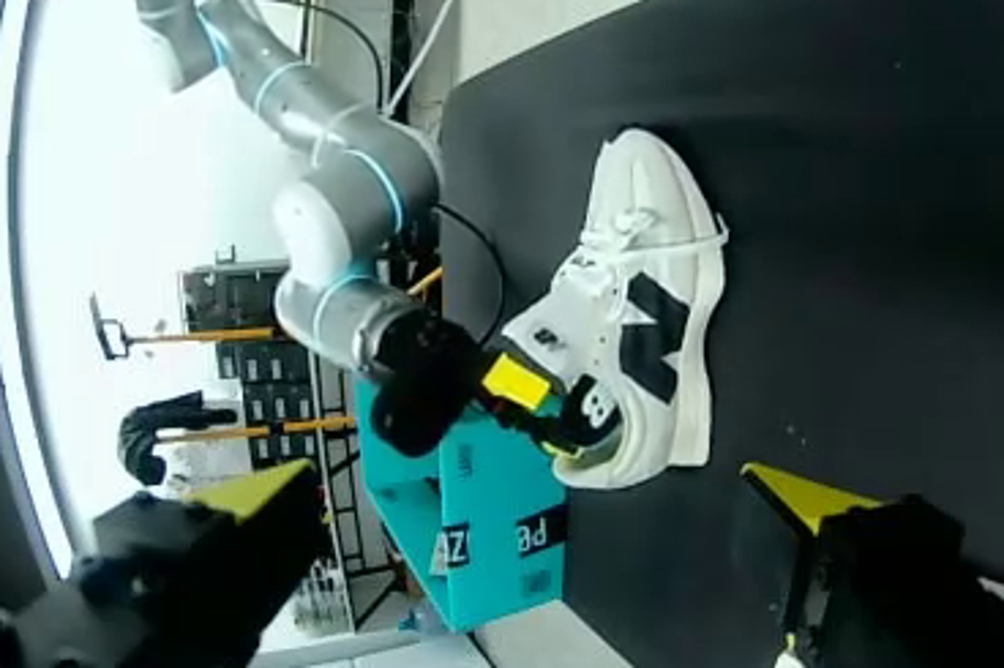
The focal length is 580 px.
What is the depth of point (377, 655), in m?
2.862
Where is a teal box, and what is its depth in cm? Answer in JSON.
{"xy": [473, 511], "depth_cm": 58.7}
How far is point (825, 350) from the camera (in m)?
0.348
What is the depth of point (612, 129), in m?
0.540
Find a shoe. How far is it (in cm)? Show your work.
Pixel: (612, 334)
Opposite edges: (598, 489), (628, 131)
Apparent size = √((628 − 598)² + (489 − 131)²) = 359 px
True size ≈ 28.6 cm
Depth = focal length × true size ÷ apparent size = 580 × 28.6 ÷ 359 = 46.2 cm
